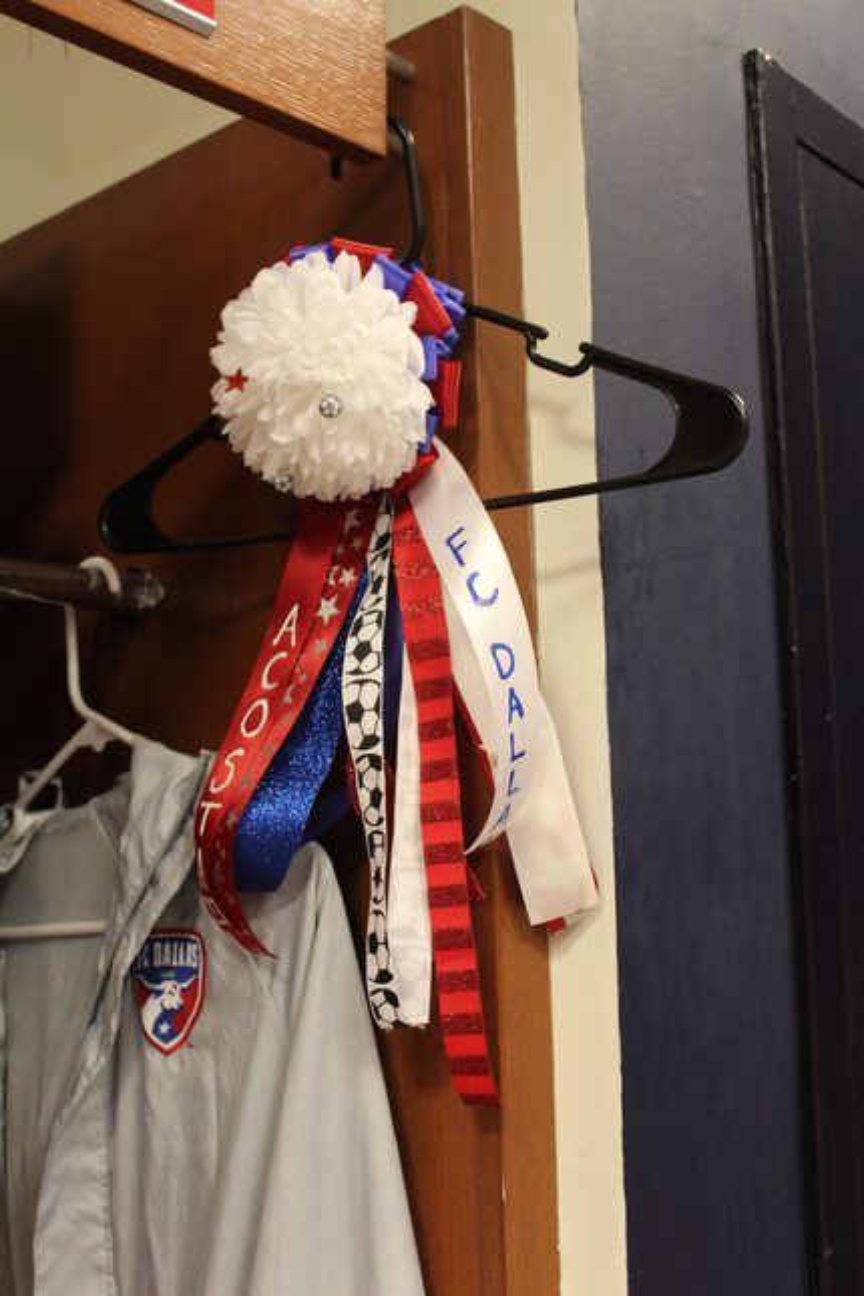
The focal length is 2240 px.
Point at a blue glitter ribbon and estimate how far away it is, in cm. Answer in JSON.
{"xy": [294, 776], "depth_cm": 141.9}
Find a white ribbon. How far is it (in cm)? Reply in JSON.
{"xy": [503, 698], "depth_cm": 135.9}
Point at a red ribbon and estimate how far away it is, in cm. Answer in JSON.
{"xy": [443, 812], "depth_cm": 137.8}
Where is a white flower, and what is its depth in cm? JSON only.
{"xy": [322, 378], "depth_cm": 134.9}
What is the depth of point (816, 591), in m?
1.671
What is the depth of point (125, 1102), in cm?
149.6
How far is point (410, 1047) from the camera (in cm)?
142.7
